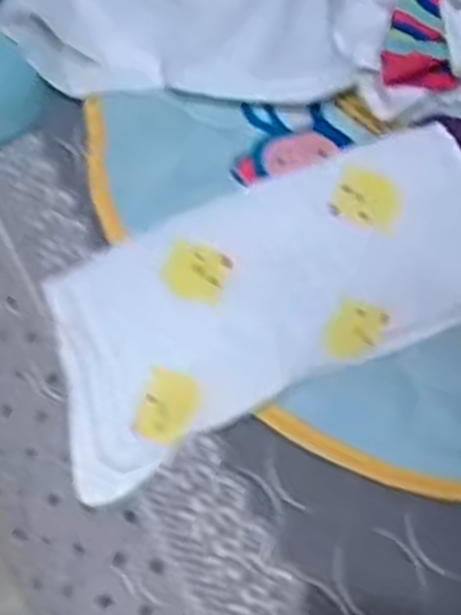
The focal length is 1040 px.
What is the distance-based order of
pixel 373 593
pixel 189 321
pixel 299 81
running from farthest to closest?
pixel 299 81 → pixel 189 321 → pixel 373 593

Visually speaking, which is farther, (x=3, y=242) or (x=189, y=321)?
(x=3, y=242)

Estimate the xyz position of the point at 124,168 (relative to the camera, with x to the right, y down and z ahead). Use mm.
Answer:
(-64, -85, 640)

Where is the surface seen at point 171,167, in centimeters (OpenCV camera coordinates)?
(-3.6, -8.6, 63.8)

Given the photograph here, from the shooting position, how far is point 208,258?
0.584 metres

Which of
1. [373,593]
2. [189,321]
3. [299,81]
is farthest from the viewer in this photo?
[299,81]

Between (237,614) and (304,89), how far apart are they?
1.013 ft

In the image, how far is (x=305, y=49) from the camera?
0.628 meters

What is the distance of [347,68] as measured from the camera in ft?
2.080

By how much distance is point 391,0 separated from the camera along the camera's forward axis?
0.664 meters

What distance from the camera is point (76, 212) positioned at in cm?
63.7

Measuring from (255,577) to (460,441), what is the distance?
126 mm

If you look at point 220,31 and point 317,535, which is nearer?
point 317,535

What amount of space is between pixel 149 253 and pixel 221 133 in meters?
0.097

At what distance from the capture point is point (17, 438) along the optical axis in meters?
0.589

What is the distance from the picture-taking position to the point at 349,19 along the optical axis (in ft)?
2.134

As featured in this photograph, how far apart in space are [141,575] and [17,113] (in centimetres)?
29.5

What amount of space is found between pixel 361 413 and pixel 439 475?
0.051 meters

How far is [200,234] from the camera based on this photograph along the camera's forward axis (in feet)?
1.985

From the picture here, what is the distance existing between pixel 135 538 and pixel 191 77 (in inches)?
11.03

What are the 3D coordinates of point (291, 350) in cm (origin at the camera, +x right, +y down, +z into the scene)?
(3.3, 2.3, 56.0)

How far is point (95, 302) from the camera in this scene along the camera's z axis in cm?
58.6

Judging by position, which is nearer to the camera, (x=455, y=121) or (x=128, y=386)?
(x=128, y=386)
